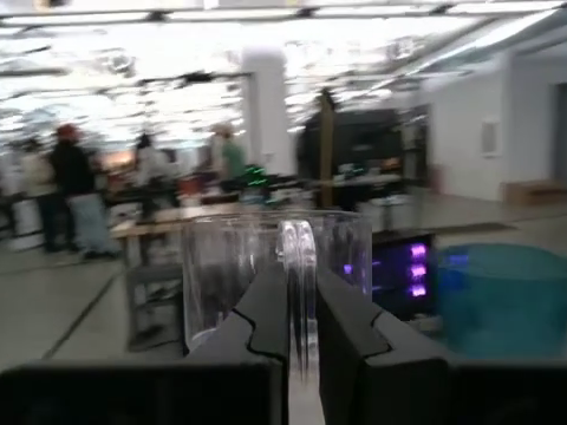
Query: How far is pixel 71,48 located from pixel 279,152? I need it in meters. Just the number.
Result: 2.732
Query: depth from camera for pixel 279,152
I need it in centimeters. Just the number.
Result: 452.1
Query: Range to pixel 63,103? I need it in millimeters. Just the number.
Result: 4503
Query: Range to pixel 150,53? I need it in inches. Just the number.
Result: 172.0
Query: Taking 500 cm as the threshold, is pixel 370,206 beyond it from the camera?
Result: No.
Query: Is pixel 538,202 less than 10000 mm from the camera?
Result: Yes.
